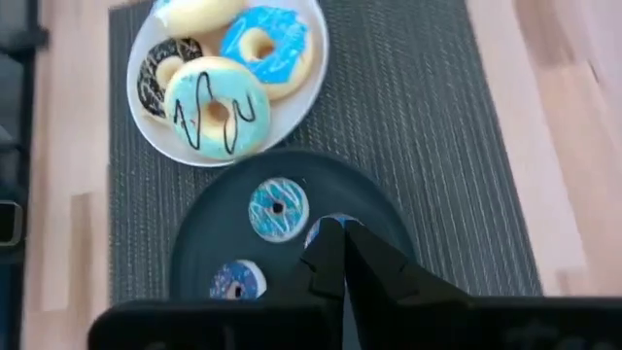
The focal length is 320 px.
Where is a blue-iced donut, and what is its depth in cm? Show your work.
Location: (279, 203)
Edges: (278, 178), (278, 241)
Size in pixels = 241 - 178 = 63 px
Actual size ≈ 4.9 cm
Depth = focal length * actual size / size in pixels = 320 * 4.9 / 63 = 24.9 cm
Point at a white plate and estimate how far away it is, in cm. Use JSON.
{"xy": [290, 108], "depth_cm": 27.0}
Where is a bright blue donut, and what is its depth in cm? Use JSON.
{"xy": [273, 19], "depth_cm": 26.4}
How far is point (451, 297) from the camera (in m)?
0.054
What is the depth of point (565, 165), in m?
0.228
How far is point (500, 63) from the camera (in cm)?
25.0
